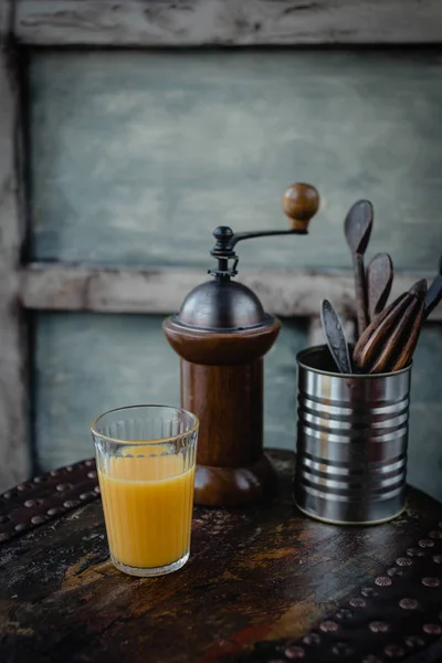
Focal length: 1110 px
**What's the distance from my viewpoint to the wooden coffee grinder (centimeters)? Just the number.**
72.2

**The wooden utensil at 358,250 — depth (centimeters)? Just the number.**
73.7

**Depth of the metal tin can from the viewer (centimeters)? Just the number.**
69.5

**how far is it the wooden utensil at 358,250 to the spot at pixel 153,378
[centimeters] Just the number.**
28.9

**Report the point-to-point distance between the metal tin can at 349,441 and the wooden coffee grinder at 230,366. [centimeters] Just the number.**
9.2

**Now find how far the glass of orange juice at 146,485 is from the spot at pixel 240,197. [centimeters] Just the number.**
33.9

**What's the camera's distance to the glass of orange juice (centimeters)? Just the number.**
64.8

